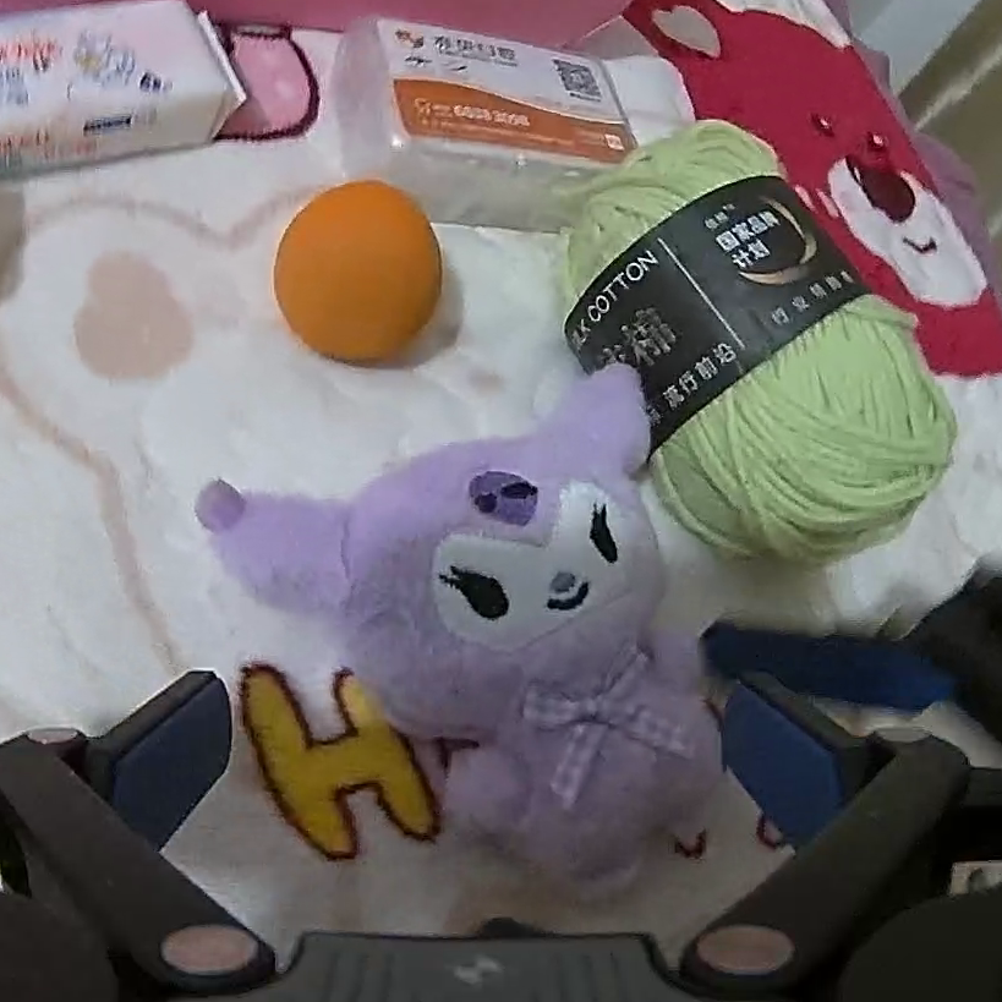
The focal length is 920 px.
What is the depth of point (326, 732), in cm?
17.5
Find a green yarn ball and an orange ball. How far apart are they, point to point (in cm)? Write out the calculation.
Green yarn ball: at (779, 365), depth ≈ 20.3 cm
Orange ball: at (360, 268), depth ≈ 19.5 cm
Gap in the image plane ≈ 9.7 cm
Depth gap = 20.3 − 19.5 = 0.8 cm
Straight-line distance = √(gap in the image plane² + depth gap²) = √(9.7² + 0.8²) = 9.7 cm
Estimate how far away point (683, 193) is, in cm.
21.5
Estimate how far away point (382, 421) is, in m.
0.213
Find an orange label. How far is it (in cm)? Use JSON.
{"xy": [498, 109], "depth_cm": 24.0}
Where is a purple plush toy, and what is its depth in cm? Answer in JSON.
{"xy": [535, 660], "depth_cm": 16.6}
